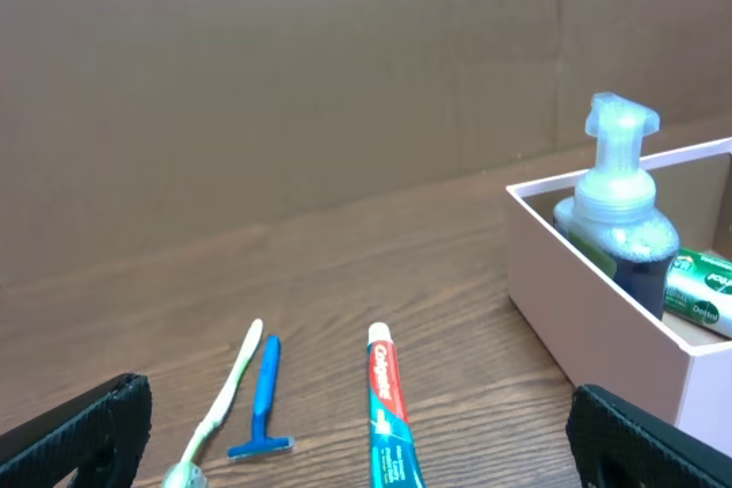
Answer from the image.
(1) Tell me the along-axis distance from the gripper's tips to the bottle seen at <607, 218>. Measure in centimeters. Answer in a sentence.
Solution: The gripper's remaining advance to be level with the bottle seen at <607, 218> is 16.5 centimeters.
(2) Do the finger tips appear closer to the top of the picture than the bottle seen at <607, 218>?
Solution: No.
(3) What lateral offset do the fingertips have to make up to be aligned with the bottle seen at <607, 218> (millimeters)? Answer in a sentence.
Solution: The arm's lateral step to align the jaws with the bottle seen at <607, 218> is 145 millimeters to the right.
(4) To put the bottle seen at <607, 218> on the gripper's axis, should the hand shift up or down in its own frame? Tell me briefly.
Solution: You'd move down.
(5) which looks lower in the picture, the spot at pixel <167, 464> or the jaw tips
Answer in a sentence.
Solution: The spot at pixel <167, 464> is lower in the picture.
